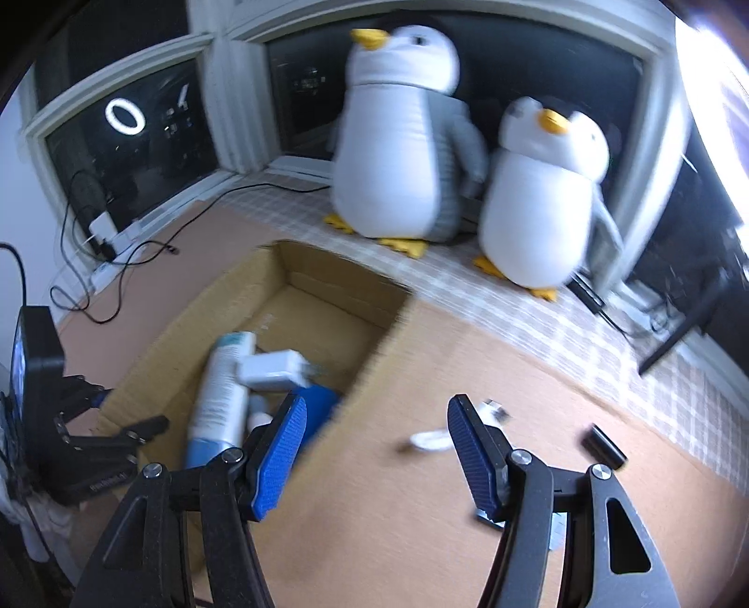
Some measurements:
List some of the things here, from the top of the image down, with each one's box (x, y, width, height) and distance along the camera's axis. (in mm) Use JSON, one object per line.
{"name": "penguin plush toy", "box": [325, 25, 163, 232], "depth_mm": 257}
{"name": "penguin plush toy", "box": [474, 97, 148, 203], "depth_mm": 211}
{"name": "cardboard box", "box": [97, 241, 313, 229], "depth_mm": 280}
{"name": "white small bottle", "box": [185, 332, 71, 136], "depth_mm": 181}
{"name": "white power adapter", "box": [237, 350, 77, 42], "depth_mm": 199}
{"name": "blue object", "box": [292, 384, 48, 63], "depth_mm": 205}
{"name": "blue object", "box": [251, 396, 56, 125], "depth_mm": 74}
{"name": "blue object", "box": [448, 398, 51, 116], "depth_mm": 73}
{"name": "black cylinder", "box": [583, 424, 44, 46], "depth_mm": 175}
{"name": "blue object", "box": [184, 439, 51, 30], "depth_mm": 163}

